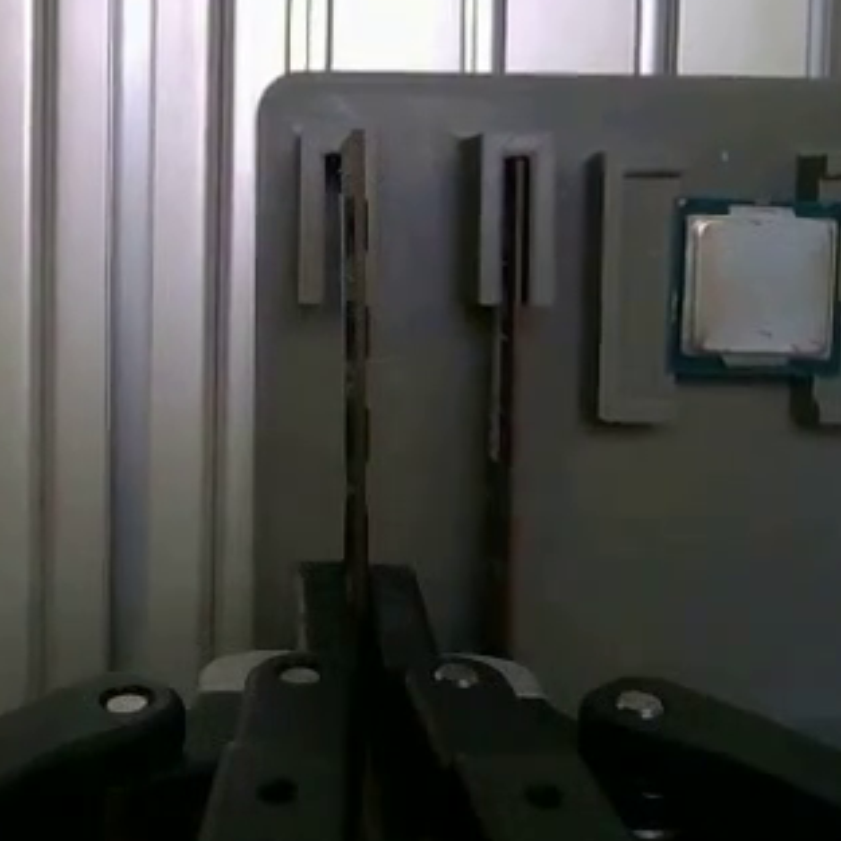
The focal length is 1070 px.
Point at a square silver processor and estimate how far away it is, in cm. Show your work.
Location: (756, 259)
Opposite edges: (756, 362), (763, 207)
Span in pixels = √((763 - 756)² + (362 - 207)²) = 155 px
Real span ≈ 3.3 cm
Distance = focal length · real span / span in pixels = 1070 · 3.3 / 155 = 22.8 cm
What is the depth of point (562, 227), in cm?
22.9
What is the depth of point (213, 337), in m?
0.239
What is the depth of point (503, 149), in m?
0.208
